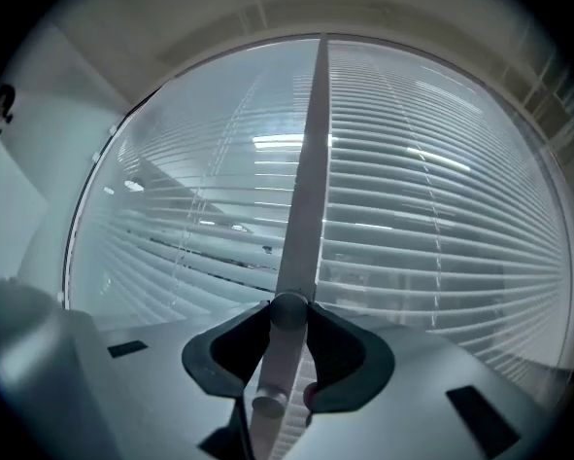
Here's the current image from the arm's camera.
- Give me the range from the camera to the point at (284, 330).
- Approximately 0.105 metres.
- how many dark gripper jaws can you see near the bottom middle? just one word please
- two
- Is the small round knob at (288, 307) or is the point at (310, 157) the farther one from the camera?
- The point at (310, 157) is further.
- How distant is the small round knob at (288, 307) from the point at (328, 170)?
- Somewhere around 0.143 metres.
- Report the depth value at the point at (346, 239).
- Approximately 0.145 metres.
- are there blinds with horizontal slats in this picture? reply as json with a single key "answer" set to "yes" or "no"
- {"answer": "yes"}
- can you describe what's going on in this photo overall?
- it's a fisheye view of a big window or glass panel with pale horizontal blinds, split by a pale upright strip in the middle. two dark gripper jaws sit at the bottom on either side of the strip, with pale surfaces around them. light reflections show up as bright streaks on the glass.
